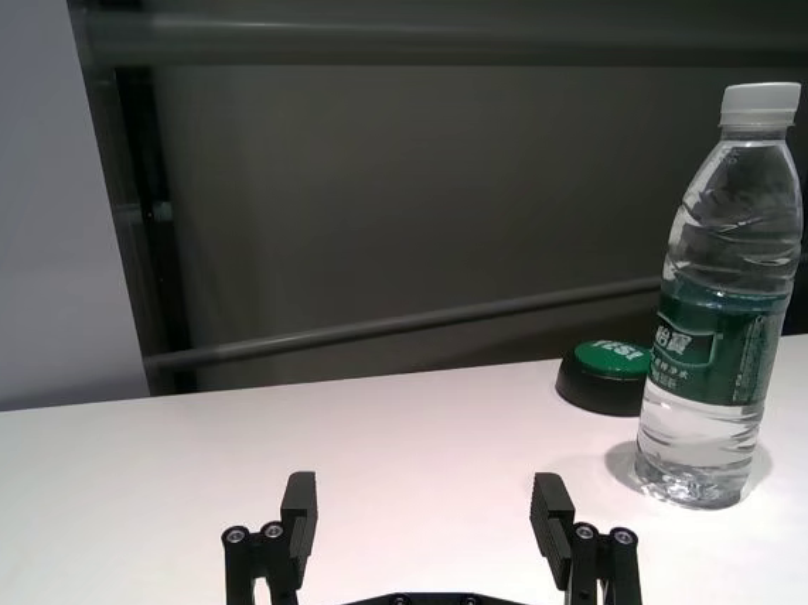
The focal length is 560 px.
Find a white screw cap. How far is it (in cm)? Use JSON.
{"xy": [763, 105], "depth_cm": 25.9}
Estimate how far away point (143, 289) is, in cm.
63.1
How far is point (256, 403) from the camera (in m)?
0.457
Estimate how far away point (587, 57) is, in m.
0.707
